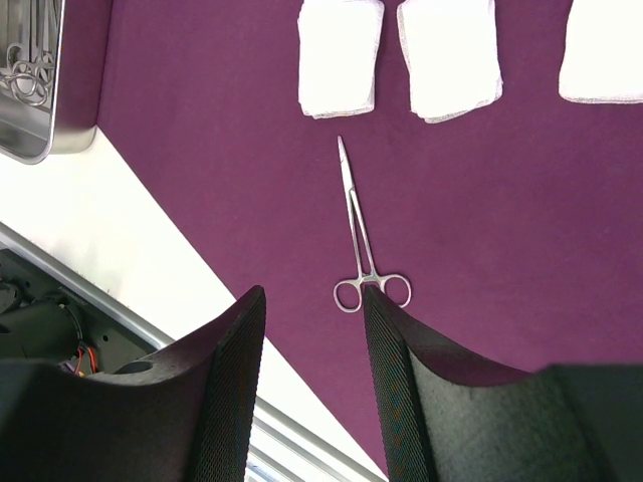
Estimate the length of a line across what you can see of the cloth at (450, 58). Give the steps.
Actual size ≈ 5.0 cm
Edges: (406, 62), (496, 54)
Size in pixels = sqrt((496 - 406)^2 + (62 - 54)^2) = 90 px
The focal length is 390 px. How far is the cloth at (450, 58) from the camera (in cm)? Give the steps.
Depth = focal length * actual size / size in pixels = 390 * 5.0 / 90 = 21.7 cm
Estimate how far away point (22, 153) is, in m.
0.307
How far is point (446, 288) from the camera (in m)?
0.267
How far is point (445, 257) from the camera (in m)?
0.263
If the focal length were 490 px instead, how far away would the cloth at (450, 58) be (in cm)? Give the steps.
Depth = focal length * actual size / size in pixels = 490 * 5.0 / 90 = 27.2 cm
